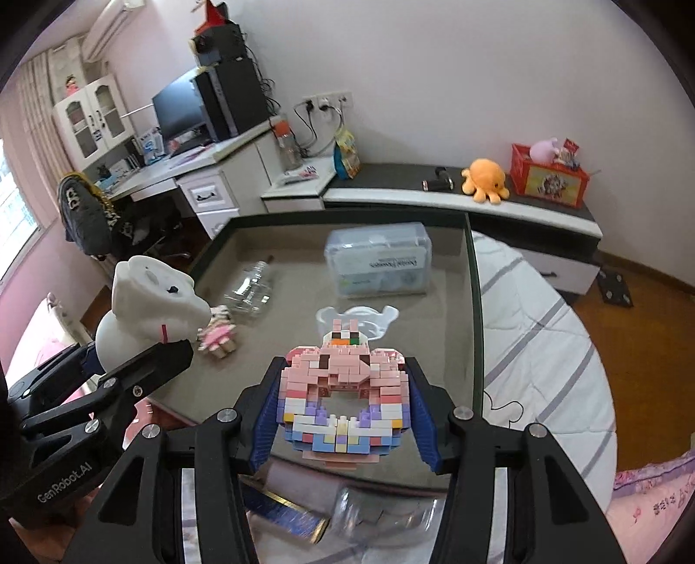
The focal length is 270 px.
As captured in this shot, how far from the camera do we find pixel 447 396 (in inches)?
3.44

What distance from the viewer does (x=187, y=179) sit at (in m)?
0.94

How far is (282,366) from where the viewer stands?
10.7 centimetres

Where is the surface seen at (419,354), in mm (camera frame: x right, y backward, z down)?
(63, -208, 46)

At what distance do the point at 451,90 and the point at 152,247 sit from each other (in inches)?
75.23

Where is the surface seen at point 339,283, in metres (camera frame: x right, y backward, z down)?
(-0.003, -0.244, -0.013)

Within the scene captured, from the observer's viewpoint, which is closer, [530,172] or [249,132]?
[530,172]

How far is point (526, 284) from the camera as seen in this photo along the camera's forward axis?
0.23 meters

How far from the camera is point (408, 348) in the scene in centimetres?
21.4

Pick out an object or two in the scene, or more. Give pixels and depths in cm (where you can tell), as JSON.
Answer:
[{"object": "striped bed sheet", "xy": [543, 347], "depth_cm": 18.2}, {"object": "clear bottle", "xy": [252, 291]}, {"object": "clear lidded container", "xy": [378, 265]}, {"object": "white cup", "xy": [356, 321]}]

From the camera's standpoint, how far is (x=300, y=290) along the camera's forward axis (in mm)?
280

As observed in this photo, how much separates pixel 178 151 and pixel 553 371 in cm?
186.9

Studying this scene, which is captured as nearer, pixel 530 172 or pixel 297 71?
pixel 530 172

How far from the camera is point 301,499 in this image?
13.7 cm

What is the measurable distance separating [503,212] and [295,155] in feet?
3.27

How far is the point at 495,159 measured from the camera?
3.147 feet

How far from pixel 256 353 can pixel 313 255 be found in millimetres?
134

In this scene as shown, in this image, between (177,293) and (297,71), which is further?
(297,71)
